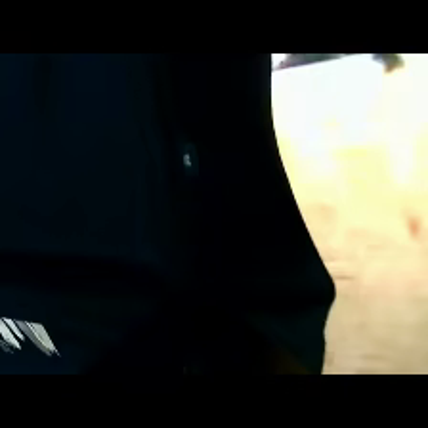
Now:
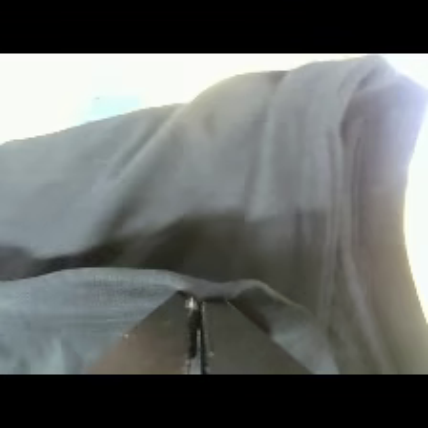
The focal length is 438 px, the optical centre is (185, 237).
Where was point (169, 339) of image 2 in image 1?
on the gripper
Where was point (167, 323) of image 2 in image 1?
on the gripper
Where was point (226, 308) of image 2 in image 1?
on the gripper
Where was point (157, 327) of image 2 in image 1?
on the gripper
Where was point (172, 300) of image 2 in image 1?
on the gripper
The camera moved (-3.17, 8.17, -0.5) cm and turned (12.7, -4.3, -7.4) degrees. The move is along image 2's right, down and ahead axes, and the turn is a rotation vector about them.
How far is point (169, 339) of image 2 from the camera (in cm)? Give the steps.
In image 1: it moves with the camera, so can't triangulate
Depth: about 11.8 cm
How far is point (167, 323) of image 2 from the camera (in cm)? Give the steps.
In image 1: it moves with the camera, so can't triangulate
Depth: about 12.8 cm
